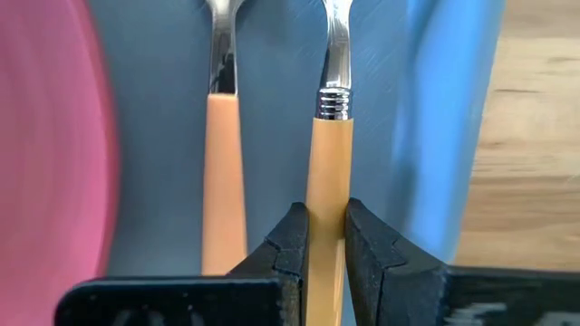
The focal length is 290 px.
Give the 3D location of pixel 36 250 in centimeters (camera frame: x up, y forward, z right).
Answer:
(-3.2, 10.7, -9.5)

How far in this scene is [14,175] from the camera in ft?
0.330

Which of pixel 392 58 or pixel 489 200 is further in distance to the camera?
pixel 489 200

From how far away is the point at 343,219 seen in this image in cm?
9.7

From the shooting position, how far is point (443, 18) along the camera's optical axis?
94 mm

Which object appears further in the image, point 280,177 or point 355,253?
point 280,177

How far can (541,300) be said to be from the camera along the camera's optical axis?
3.5 cm

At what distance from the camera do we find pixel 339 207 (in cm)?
9.9

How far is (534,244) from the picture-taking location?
0.494ft

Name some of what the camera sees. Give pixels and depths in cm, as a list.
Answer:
- spoon (328, 155): 9.7 cm
- fork (222, 163): 10.1 cm

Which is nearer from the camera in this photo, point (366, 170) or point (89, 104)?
point (89, 104)

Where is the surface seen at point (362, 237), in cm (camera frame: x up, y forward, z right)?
(-1.9, 7.6, 1.7)

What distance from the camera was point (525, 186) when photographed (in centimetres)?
13.9

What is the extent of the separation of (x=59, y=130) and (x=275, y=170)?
75 mm

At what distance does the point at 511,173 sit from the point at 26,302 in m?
0.206

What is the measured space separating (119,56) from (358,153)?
0.094 metres

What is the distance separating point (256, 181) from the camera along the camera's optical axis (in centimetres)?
11.9
